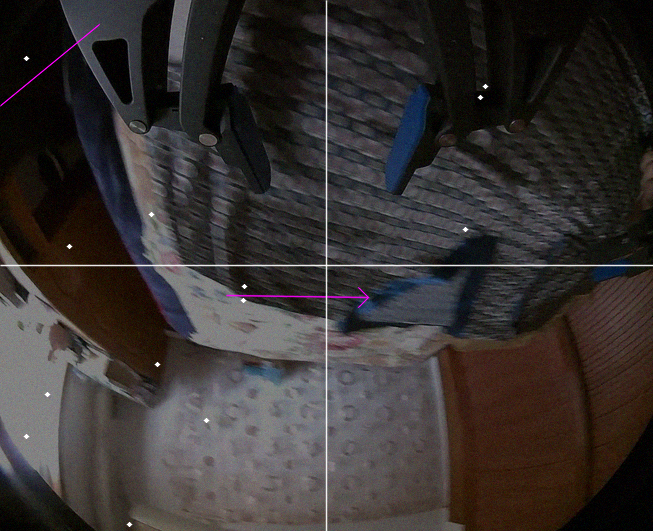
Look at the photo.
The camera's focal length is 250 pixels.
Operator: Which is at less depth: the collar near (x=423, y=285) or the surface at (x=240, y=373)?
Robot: the collar near (x=423, y=285)
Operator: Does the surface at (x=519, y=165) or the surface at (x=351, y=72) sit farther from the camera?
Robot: the surface at (x=519, y=165)
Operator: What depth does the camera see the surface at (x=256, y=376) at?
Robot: 174.4 cm
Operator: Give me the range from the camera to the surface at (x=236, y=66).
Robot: 11.5 cm
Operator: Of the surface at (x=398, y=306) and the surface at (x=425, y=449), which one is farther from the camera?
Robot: the surface at (x=425, y=449)
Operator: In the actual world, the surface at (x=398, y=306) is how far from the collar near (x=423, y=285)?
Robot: 5.9 cm
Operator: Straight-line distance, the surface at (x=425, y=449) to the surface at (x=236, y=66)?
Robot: 242.8 cm
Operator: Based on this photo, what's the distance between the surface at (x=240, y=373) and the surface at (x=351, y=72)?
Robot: 203.6 cm
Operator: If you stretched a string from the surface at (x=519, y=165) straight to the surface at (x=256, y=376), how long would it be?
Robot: 202.4 cm
